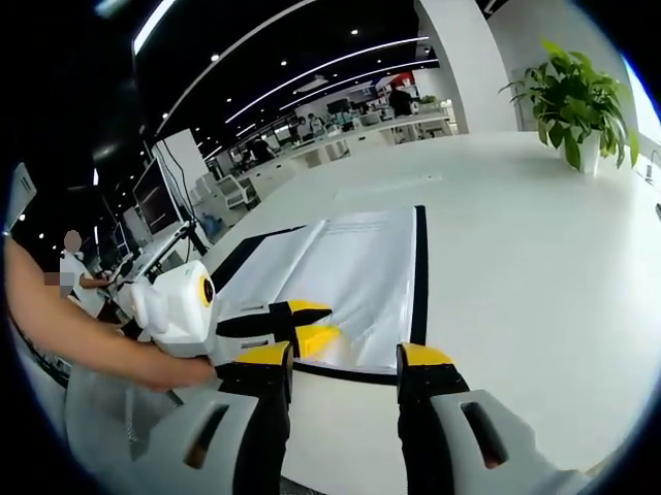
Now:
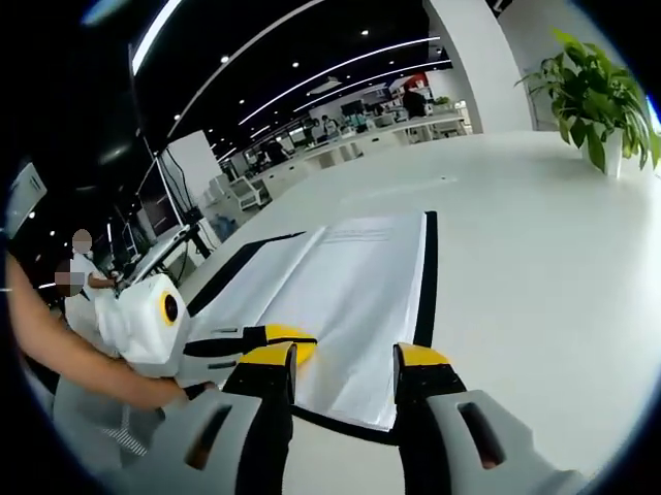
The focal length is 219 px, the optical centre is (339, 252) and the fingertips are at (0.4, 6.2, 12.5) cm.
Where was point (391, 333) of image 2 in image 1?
[395, 309]
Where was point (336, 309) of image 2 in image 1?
[343, 292]
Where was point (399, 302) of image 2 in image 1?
[399, 283]
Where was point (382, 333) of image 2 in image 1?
[388, 308]
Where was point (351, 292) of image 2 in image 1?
[355, 276]
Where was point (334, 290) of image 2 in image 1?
[340, 275]
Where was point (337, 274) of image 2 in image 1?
[342, 261]
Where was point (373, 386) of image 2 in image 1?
[387, 346]
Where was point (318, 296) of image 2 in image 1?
[328, 279]
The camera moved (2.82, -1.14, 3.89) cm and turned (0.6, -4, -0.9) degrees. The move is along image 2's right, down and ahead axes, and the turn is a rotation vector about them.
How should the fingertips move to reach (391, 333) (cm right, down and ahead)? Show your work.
Match in image 1: (395, 309)
Lens distortion: too large to triangulate
Estimated depth ≈ 16.9 cm
Right of the camera ≈ 4.4 cm
Down from the camera ≈ 6.8 cm
From the fingertips = (right, down, depth) - fingertips = (4.4, 6.8, 16.9) - (0.4, 6.2, 12.5) = (4.0, 0.6, 4.4) cm
Between the fingers? no
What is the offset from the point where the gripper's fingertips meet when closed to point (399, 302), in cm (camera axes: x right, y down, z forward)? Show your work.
Match in image 1: (399, 283)
Lens distortion: small
With the camera's turn undone = (399, 283) rotated by (-0.6, 4, 0.9) degrees = (415, 287)
Parallax in x = 415 - 399 = 16 px
Pixels from centre = 415 - 339 = 76 px
Depth = (focal length · move right - pixels from centre · move ahead) / parallax = (219 · 2.82 - 76 · 3.89) / 16 = (617.58 - 295.64) / 16 = 321.94 / 16 = 20.1 cm
Right of the camera ≈ 5.8 cm
Down from the camera ≈ 4.9 cm
From the fingertips = (right, down, depth) - fingertips = (5.8, 4.9, 20.1) - (0.4, 6.2, 12.5) = (5.4, -1.3, 7.6) cm
Between the fingers? no
